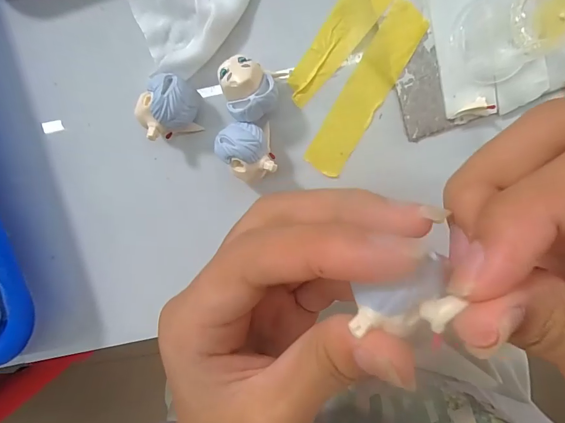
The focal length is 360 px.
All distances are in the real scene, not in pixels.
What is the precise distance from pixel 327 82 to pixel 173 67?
2.80 inches

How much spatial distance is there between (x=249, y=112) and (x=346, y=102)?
0.05 metres

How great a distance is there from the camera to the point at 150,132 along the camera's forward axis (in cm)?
15.8

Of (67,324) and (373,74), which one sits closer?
(373,74)

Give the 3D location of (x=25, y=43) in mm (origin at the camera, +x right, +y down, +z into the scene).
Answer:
(-121, -79, 168)

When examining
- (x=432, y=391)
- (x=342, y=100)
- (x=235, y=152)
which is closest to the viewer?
(x=235, y=152)

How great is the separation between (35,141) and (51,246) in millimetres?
52

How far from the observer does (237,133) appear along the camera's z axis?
0.516ft

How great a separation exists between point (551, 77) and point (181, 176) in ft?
0.59

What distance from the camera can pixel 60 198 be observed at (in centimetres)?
17.9

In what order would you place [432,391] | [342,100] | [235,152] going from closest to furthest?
[235,152] → [342,100] → [432,391]

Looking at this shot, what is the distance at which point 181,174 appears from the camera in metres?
0.18

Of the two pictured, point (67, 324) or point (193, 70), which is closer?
point (193, 70)

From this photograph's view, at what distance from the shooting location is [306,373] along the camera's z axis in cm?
10.6

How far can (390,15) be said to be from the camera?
0.17 meters

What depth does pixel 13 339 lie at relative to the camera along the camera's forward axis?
16.5 cm

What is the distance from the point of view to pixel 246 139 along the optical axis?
0.16 meters

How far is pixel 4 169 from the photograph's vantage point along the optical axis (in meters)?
0.16

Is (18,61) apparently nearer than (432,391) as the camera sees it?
Yes

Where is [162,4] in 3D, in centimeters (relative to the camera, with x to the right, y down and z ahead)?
(-5.3, -9.1, 15.8)

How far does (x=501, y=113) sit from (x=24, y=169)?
0.23 meters

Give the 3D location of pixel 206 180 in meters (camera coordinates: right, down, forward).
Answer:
(-0.038, -0.016, 0.181)
